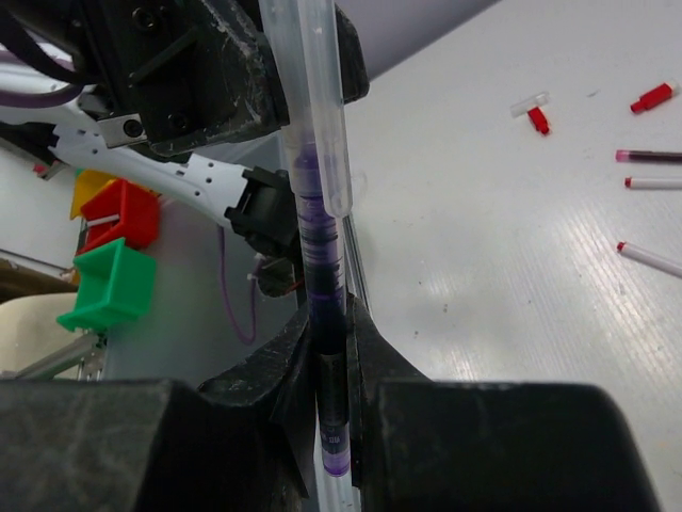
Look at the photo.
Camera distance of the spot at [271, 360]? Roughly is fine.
9 cm
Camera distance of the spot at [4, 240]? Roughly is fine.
207 cm
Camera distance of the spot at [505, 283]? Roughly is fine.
42 cm
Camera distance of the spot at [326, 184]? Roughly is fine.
8 cm
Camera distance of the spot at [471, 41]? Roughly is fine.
57 cm
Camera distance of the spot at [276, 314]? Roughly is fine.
56 cm
